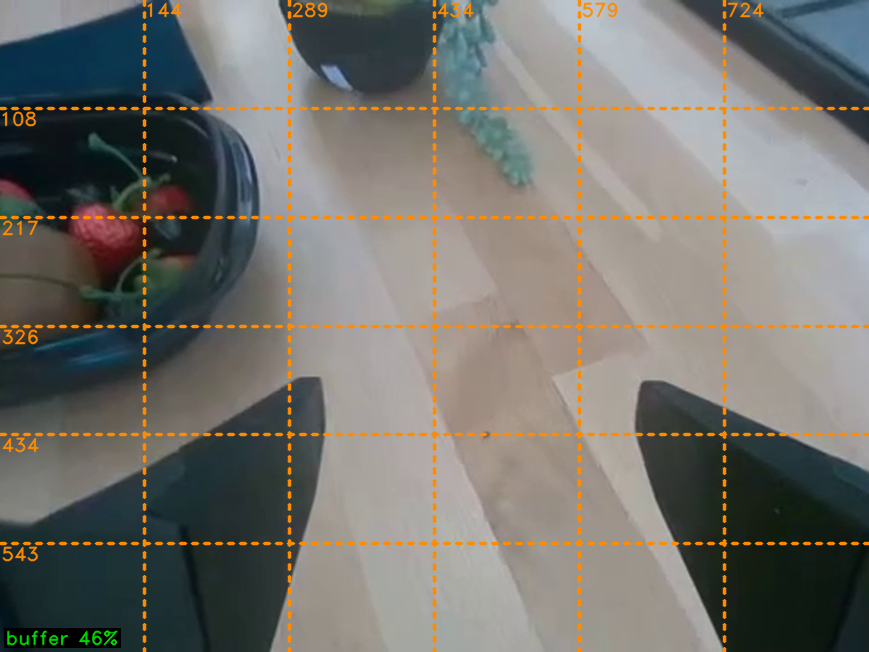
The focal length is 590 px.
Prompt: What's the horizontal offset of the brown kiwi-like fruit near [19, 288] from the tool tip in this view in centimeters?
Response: left 15.7

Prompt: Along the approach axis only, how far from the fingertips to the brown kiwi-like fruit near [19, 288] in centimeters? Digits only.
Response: 10.6

